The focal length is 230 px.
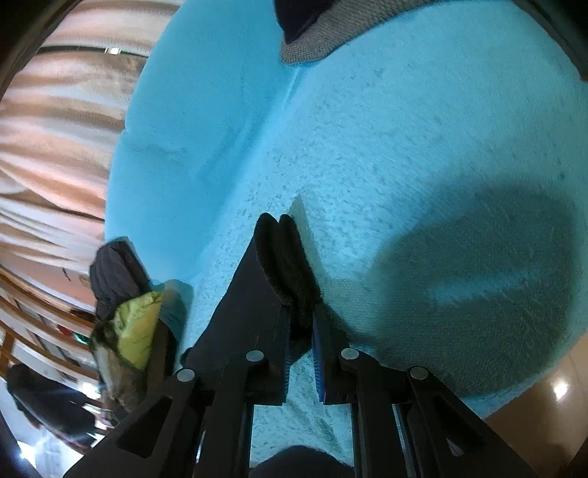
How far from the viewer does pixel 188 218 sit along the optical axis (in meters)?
0.661

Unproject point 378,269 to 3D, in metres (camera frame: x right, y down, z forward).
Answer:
(0.036, 0.008, 0.098)

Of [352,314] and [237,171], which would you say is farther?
[237,171]

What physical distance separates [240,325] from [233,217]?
34.3 centimetres

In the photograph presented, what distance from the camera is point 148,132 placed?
0.501 m

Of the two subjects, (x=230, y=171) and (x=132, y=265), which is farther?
(x=132, y=265)

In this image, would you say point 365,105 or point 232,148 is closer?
point 365,105

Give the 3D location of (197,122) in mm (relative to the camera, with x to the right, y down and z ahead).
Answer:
(-285, -361, 507)

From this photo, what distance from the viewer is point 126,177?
564 mm

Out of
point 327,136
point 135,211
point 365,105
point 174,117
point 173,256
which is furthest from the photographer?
point 173,256

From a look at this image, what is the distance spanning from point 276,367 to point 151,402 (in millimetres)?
48

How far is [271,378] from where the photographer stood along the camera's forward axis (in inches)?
2.77

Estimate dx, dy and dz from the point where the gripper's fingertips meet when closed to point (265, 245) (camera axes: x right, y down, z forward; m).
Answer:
(-0.025, -0.041, 0.029)

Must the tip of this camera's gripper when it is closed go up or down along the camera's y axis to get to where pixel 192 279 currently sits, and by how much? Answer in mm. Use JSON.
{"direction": "down", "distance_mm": 70}

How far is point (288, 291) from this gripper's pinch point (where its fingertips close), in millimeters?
16

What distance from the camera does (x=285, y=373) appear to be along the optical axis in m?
0.074

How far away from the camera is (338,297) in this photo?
0.115m

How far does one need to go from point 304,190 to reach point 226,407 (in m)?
0.173

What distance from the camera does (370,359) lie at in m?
0.071

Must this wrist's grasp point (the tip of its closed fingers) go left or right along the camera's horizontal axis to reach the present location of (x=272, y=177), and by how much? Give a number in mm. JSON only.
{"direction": "left", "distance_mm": 39}

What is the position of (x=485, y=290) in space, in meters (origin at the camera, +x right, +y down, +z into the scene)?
(0.061, 0.013, 0.055)

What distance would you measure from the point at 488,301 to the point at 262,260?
0.128 meters

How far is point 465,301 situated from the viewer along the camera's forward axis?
0.060 meters

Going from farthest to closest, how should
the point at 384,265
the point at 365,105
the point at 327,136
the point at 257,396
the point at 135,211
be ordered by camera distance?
1. the point at 135,211
2. the point at 327,136
3. the point at 365,105
4. the point at 384,265
5. the point at 257,396

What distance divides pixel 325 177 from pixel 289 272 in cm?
7.8

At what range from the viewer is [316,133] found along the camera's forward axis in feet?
0.693
